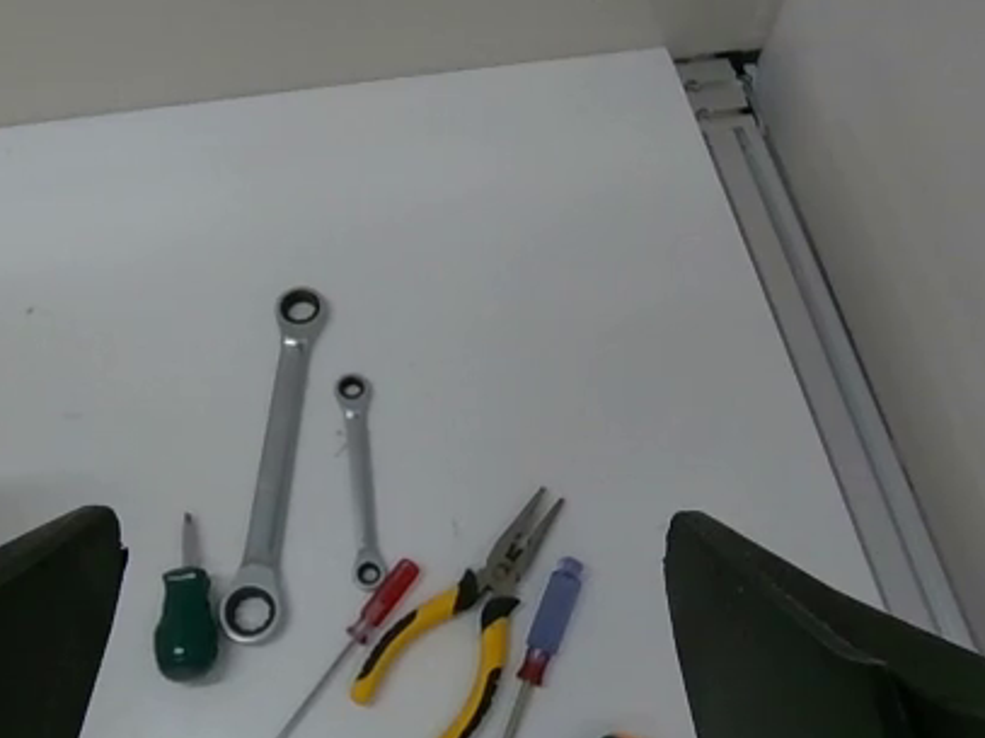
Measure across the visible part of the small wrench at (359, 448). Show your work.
Real span ≈ 13.4 cm
Endpoints: (352, 375), (372, 585)
Span in the image = √((372 - 352)² + (585 - 375)²) = 211 px
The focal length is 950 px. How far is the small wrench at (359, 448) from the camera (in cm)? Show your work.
Depth = focal length × real span / span in the image = 950 × 13.4 / 211 = 60.3 cm
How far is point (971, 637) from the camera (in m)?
0.582
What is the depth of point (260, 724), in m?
0.510
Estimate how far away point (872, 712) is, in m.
0.080
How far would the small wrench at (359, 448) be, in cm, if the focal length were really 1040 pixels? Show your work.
Depth = focal length × real span / span in the image = 1040 × 13.4 / 211 = 66.0 cm
